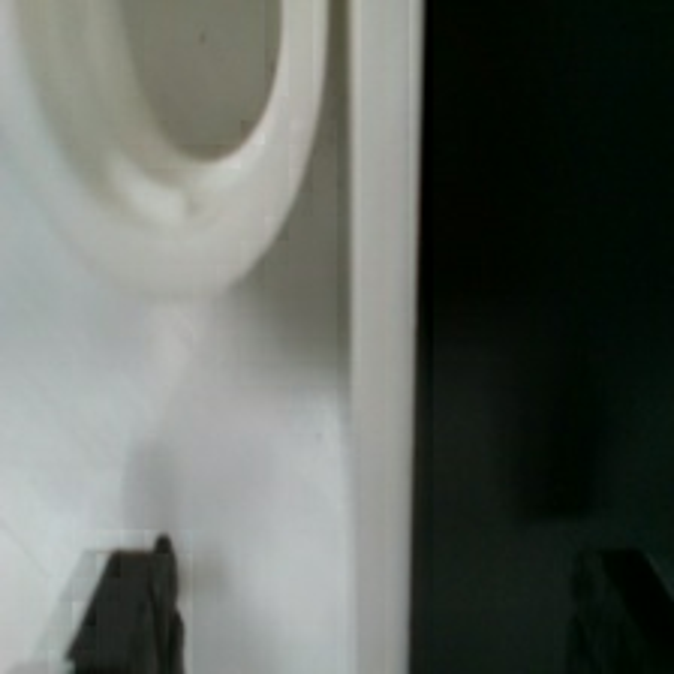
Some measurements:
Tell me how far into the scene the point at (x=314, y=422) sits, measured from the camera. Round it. 8 centimeters
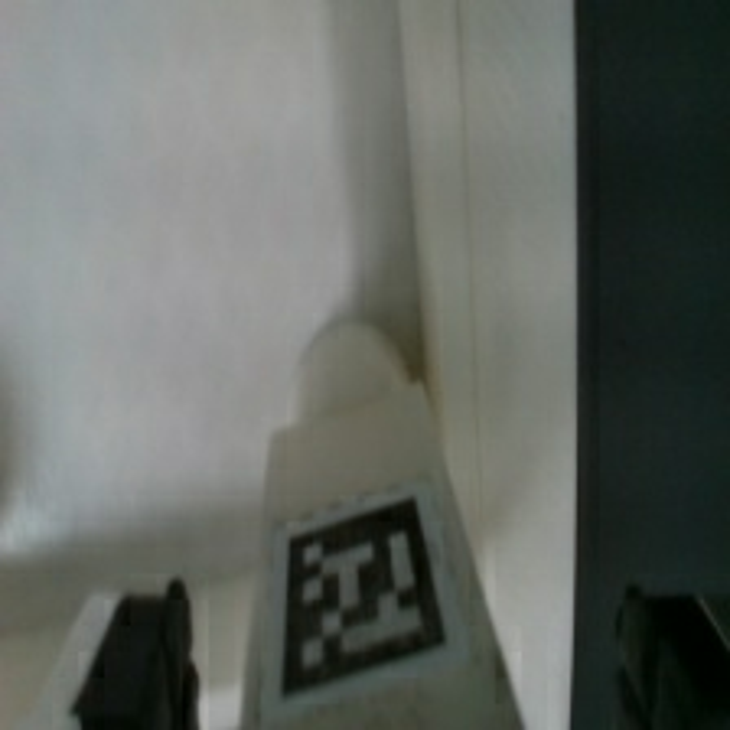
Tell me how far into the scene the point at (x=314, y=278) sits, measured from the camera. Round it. 12 centimeters
